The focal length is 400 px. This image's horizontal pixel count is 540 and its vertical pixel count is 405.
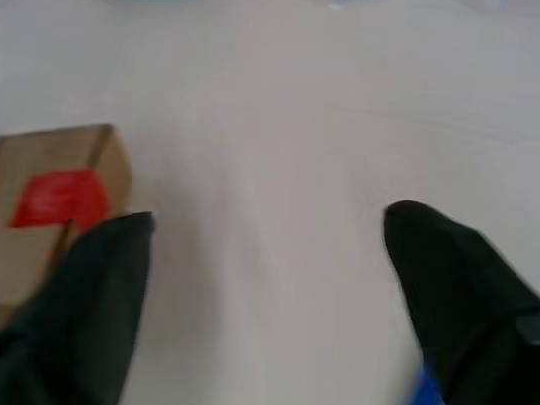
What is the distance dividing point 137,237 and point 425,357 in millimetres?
65

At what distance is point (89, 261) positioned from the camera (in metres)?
0.068

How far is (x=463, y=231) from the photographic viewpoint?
0.077 meters

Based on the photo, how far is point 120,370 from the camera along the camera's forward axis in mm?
72

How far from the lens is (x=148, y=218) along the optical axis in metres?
0.092

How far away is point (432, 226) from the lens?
0.270 ft

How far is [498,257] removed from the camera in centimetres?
7.1

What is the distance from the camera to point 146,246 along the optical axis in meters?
0.094

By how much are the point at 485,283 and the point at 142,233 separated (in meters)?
0.067

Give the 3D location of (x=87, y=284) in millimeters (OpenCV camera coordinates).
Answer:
(-30, 13, 63)

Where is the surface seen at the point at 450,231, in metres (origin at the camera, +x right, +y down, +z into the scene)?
(0.035, 0.006, 0.077)

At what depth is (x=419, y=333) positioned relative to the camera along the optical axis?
84 millimetres

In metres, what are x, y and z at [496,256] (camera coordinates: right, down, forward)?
(0.040, 0.010, 0.071)

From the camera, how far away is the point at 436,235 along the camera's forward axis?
0.257ft
